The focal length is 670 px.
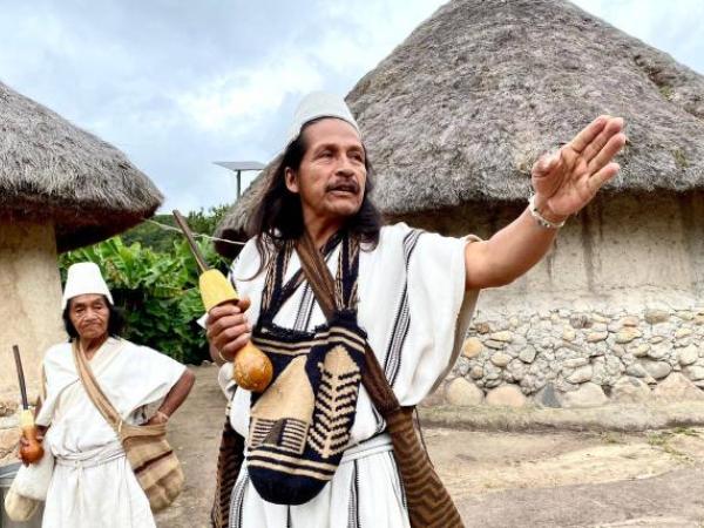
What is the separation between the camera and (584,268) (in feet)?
19.2

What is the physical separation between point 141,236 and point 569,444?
61.4 ft

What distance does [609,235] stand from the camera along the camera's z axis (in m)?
5.87

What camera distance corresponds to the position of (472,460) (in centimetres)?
482

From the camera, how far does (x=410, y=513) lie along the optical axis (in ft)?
4.50

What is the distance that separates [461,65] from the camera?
685cm

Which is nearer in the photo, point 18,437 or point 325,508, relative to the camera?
point 325,508

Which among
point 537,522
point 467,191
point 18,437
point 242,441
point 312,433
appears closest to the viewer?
point 312,433

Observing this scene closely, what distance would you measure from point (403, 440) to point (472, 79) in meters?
5.76

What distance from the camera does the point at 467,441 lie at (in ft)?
17.2

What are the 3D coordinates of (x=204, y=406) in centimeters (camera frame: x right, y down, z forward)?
(-162, 157, 738)

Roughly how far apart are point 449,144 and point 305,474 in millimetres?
5005

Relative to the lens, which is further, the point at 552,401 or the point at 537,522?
the point at 552,401

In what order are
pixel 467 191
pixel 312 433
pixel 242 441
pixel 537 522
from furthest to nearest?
pixel 467 191 > pixel 537 522 > pixel 242 441 > pixel 312 433

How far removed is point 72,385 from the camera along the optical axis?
2.79 metres

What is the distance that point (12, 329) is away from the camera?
4793 millimetres

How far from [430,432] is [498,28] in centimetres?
426

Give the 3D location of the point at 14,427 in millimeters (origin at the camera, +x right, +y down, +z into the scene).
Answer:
(-2371, 1150, 4703)

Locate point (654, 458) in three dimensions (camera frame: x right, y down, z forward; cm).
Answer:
(209, 134, 463)

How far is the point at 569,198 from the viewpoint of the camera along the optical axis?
121 cm

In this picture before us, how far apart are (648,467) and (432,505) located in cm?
363

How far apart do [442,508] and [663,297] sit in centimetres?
516
